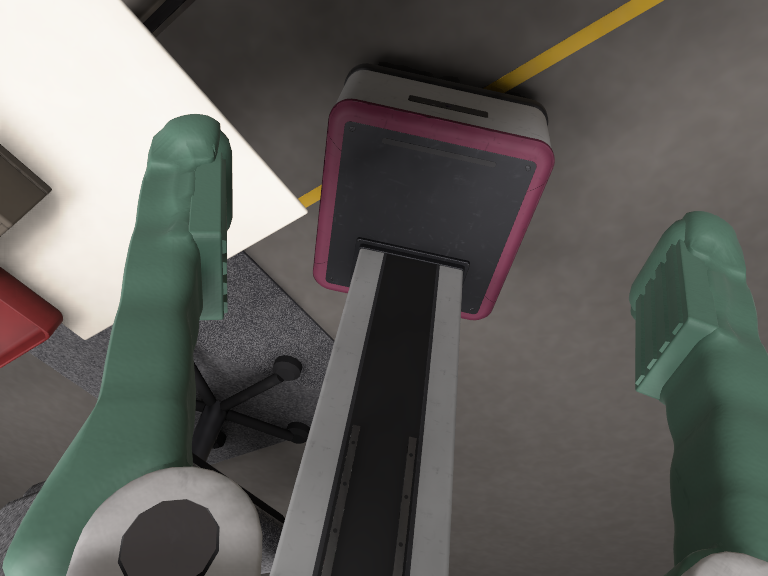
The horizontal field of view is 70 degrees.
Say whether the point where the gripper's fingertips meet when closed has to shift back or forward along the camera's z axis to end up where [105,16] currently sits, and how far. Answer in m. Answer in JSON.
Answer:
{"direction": "forward", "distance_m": 0.195}

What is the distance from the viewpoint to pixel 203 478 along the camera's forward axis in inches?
2.38

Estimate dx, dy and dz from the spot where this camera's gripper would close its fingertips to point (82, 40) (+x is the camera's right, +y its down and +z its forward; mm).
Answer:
(-202, -136, 206)

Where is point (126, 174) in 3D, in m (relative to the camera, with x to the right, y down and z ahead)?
(-0.190, -0.084, 0.403)

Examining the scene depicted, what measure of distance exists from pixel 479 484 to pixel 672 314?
210.0 cm

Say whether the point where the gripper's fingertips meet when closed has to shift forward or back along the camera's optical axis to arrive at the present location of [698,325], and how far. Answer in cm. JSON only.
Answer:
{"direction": "back", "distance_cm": 3.3}

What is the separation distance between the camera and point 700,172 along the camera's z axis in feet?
3.702

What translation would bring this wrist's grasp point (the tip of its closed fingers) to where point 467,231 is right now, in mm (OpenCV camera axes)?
(140, -86, 878)

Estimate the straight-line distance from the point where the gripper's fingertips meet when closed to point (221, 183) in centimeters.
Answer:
5.3

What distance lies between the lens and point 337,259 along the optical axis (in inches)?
43.30

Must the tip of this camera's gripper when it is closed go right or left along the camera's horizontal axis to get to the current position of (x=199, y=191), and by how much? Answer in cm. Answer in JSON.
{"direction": "left", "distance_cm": 5.0}

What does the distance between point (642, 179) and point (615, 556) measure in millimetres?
1806

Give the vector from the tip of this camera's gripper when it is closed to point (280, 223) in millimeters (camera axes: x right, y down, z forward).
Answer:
(-93, -31, 280)

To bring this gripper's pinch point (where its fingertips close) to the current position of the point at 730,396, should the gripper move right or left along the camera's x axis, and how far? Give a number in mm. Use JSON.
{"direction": "right", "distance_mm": 42}

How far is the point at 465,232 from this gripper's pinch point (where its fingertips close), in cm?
89.5

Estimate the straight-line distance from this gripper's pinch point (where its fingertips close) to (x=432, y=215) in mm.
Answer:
876

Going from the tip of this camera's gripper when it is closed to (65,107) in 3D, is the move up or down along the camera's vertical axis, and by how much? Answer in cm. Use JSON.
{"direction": "up", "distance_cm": 10.5}

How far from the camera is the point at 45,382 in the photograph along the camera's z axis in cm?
199.6

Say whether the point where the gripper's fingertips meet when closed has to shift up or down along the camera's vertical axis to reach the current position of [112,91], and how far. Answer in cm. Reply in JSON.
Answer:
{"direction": "up", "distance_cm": 11.1}

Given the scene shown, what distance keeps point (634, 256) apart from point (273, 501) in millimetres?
1825
